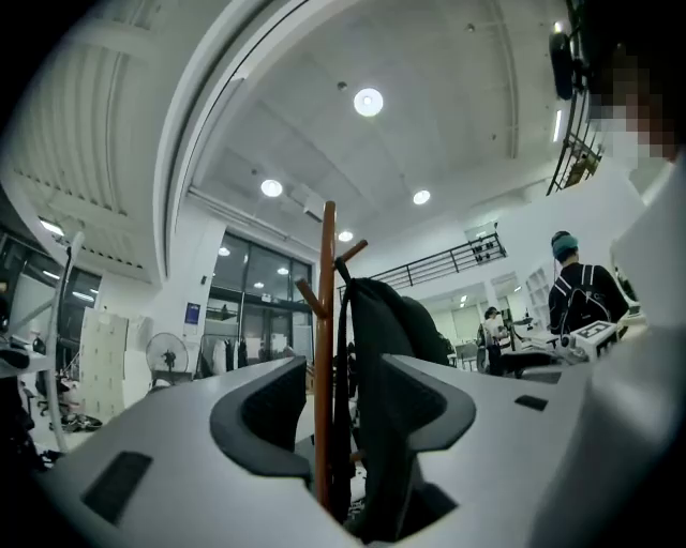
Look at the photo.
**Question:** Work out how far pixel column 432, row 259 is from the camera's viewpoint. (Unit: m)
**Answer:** Estimated at 5.047 m.

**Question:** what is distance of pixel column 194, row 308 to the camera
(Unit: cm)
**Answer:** Approximately 285.8 cm.

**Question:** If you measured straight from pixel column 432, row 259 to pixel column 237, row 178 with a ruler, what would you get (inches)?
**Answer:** My estimate is 261.2 in.

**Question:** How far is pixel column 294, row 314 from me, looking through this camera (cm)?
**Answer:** Somewhere near 540.7 cm.

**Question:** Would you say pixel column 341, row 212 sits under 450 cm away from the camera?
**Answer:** No.

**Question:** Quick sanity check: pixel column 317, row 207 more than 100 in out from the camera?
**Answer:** Yes.

